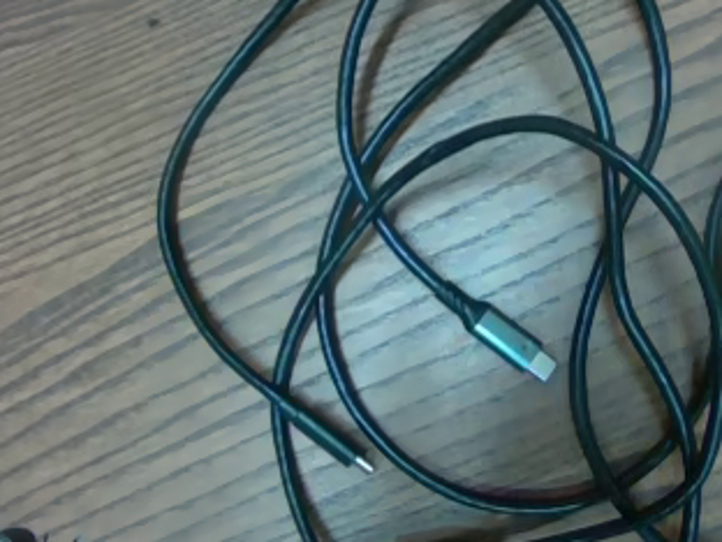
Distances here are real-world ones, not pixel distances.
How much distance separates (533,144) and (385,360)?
0.084m

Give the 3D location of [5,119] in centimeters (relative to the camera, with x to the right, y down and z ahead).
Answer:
(-12.3, -5.3, 27.8)

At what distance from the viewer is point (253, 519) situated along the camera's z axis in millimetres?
247

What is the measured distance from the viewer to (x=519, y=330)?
0.743ft

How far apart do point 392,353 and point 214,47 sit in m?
0.120

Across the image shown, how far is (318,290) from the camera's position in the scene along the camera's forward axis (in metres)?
0.241

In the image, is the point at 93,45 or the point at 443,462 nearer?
the point at 443,462

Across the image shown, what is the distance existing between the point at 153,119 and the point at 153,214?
0.107 feet

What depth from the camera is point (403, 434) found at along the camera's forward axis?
23.8 cm

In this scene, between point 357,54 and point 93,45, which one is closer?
point 357,54

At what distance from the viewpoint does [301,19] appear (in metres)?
0.258

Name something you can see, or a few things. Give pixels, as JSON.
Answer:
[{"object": "cables", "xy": [468, 232]}]

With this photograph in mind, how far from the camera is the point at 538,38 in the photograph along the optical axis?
9.44 inches

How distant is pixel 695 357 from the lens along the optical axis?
0.724ft

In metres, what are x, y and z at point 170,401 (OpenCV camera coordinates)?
(-0.063, 0.044, 0.256)

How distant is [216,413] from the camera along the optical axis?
0.828 ft

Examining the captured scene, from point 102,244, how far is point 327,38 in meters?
0.103
